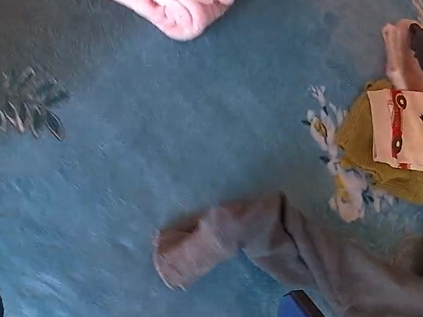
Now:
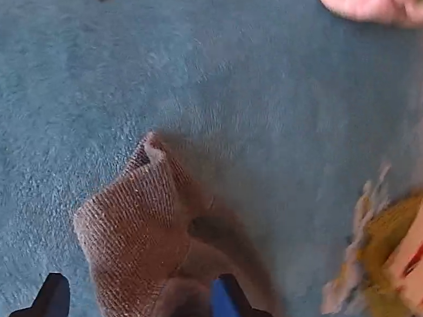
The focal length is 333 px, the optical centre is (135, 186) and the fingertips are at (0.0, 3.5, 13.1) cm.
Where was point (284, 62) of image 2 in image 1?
[176, 94]
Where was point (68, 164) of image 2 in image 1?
[91, 220]
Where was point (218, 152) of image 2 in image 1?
[168, 171]
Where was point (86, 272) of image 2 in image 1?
[137, 270]
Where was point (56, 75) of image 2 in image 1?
[61, 184]
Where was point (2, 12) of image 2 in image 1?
[21, 172]
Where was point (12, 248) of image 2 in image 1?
[88, 276]
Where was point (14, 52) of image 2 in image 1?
[37, 185]
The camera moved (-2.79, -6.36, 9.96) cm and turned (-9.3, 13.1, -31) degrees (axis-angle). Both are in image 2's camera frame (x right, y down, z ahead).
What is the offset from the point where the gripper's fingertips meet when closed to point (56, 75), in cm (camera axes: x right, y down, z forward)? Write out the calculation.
In image 1: (61, 184)
Lens distortion: too large to triangulate
Depth by eye ~ 17.7 cm
Right of the camera ~ -4.4 cm
Down from the camera ~ -6.3 cm
From the fingertips = (right, down, depth) - fingertips = (-4.4, -6.3, 17.7) - (0.0, 3.5, 13.1) = (-4.4, -9.8, 4.6) cm
Between the fingers? no
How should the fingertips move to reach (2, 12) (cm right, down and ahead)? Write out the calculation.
In image 1: (21, 172)
Lens distortion: too large to triangulate
Depth by eye ~ 15.3 cm
Right of the camera ~ -7.2 cm
Down from the camera ~ -9.5 cm
From the fingertips = (right, down, depth) - fingertips = (-7.2, -9.5, 15.3) - (0.0, 3.5, 13.1) = (-7.2, -13.0, 2.2) cm
Between the fingers? no
